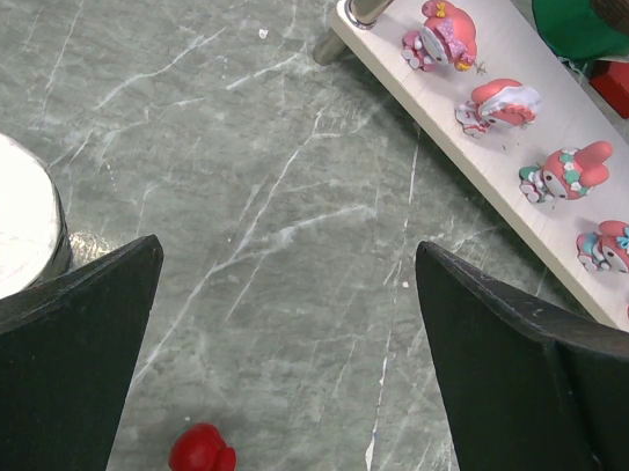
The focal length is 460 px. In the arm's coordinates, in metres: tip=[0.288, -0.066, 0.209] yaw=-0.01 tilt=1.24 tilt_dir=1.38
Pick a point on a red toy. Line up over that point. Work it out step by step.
Red toy: at (198, 450)
Spot straight below the gripper: (169, 297)
Error right in the picture: about 0.017 m
Error up in the picture: about -0.090 m
Picture right, in the arm's axes = (cos(yaw), sin(yaw)) = (cos(-0.01), sin(-0.01)) = (1.000, -0.010)
Picture up, in the arm's axes = (-sin(yaw), cos(yaw)) = (0.010, 1.000)
Move = error right * picture right + error up * picture up = 0.017 * (1.000, -0.010) + (-0.090) * (0.010, 1.000) = (0.016, -0.090) m
Goal = tip + move = (0.288, -0.066) + (0.016, -0.090) = (0.304, -0.156) m
Distance to move = sqrt(0.016^2 + (-0.090)^2) = 0.091 m
Lined up before the move (within 0.02 m)? 0.091 >= 0.02, so no
